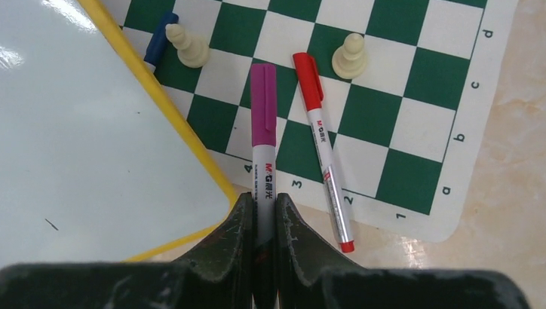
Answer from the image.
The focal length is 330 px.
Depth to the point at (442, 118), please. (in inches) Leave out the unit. 8.7
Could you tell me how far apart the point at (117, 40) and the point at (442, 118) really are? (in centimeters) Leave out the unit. 20.2
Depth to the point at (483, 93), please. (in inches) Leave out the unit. 8.6
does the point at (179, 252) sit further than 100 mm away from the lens Yes.
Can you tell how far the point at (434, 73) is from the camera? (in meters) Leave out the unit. 0.225
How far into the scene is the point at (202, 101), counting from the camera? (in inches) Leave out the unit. 9.7
